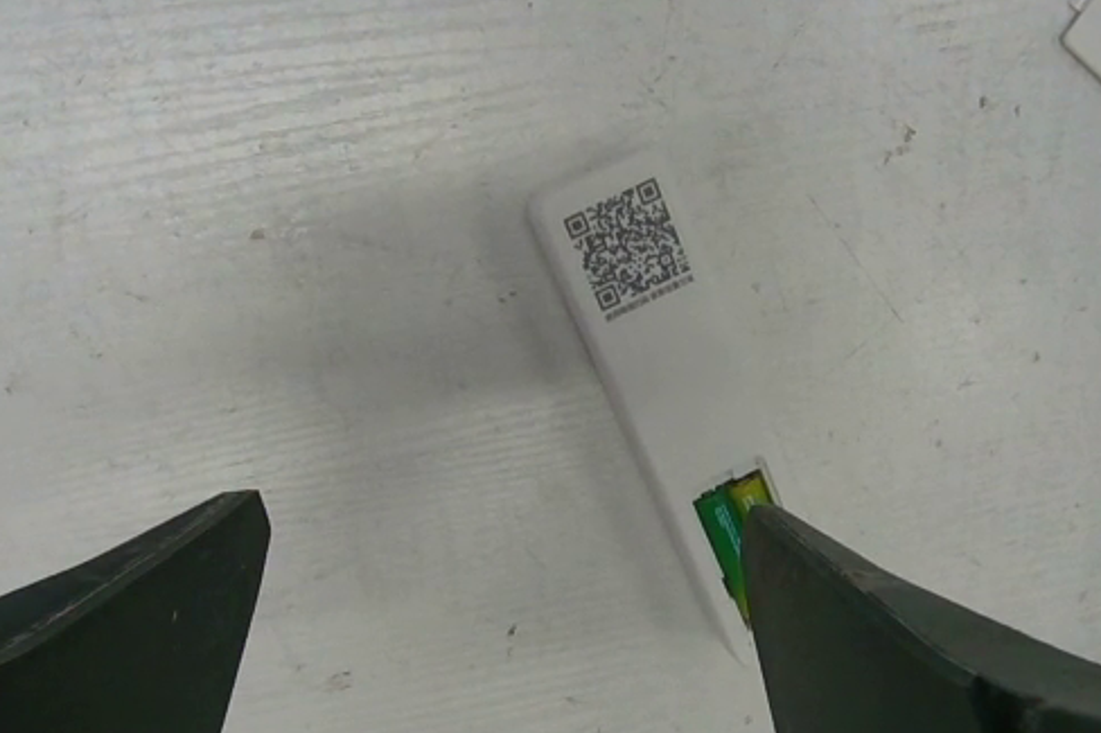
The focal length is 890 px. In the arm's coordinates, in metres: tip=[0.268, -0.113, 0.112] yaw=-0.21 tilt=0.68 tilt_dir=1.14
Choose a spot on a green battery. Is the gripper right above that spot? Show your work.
Green battery: pixel (720, 528)
Where the gripper would land: (453, 398)
Offset right in the image ≈ 0.073 m
Offset up in the image ≈ -0.036 m
Image right, in the arm's axes = (cos(yaw), sin(yaw)) = (cos(-0.21), sin(-0.21)) = (0.978, -0.208)
Image up, in the arm's axes = (-sin(yaw), cos(yaw)) = (0.208, 0.978)
Move = offset right × image right + offset up × image up = 0.073 × (0.978, -0.208) + (-0.036) × (0.208, 0.978) = (0.064, -0.050) m
New position = tip + move = (0.268, -0.113) + (0.064, -0.050) = (0.332, -0.163) m
Distance to move = √(0.064² + (-0.050)²) = 0.081 m
Lined up (within 0.02 m)? 0.081 ≥ 0.02, so no
